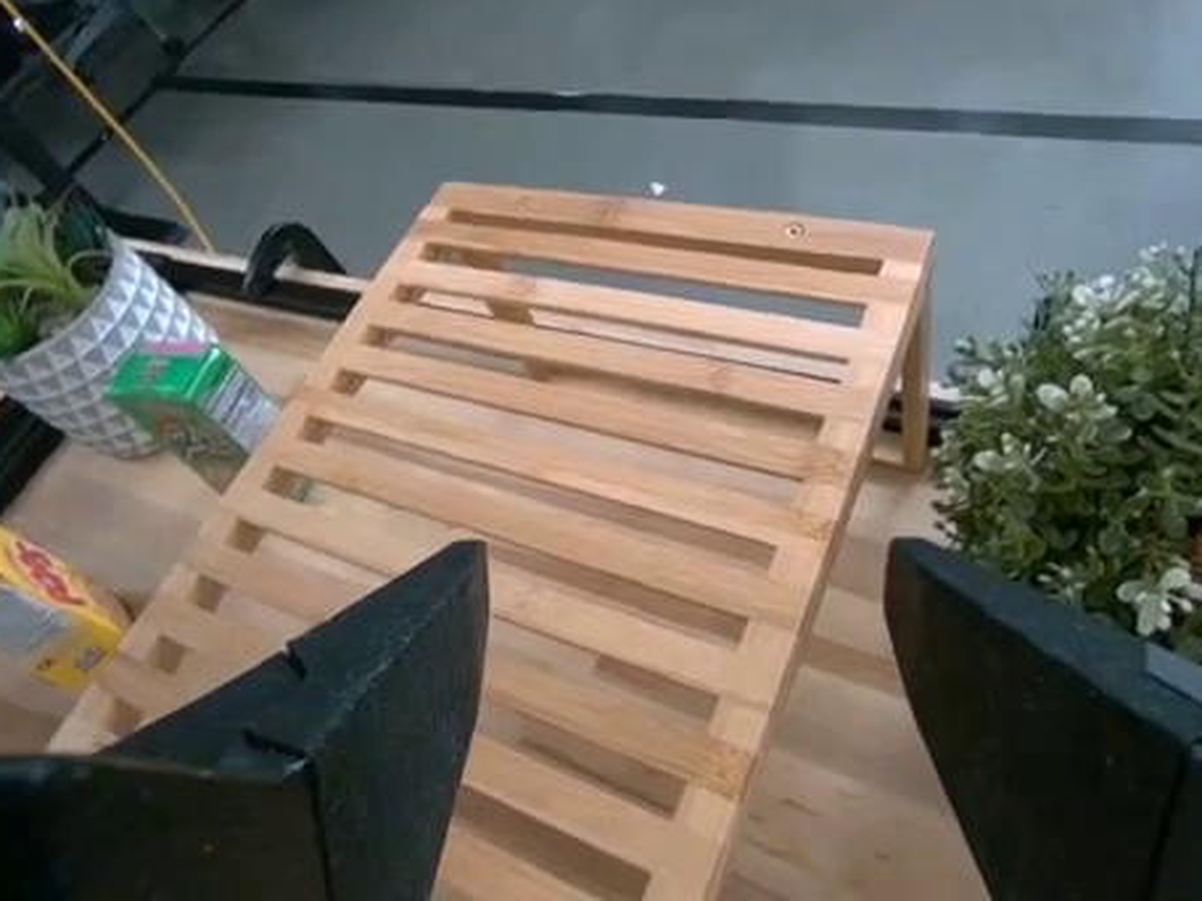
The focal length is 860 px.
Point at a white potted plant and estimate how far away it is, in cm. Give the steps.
Location: (56, 294)
Edges: (14, 398), (144, 262)
Span in pixels = sqrt((144 - 14)^2 + (398 - 262)^2) = 188 px
Real span ≈ 12.7 cm
Depth = focal length * real span / span in pixels = 860 * 12.7 / 188 = 58.1 cm
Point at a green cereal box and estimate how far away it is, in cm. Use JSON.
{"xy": [191, 397], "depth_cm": 50.0}
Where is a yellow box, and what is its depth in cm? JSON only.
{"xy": [3, 595], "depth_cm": 45.7}
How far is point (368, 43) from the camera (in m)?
2.832
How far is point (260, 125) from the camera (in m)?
2.703
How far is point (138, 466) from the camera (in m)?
0.653
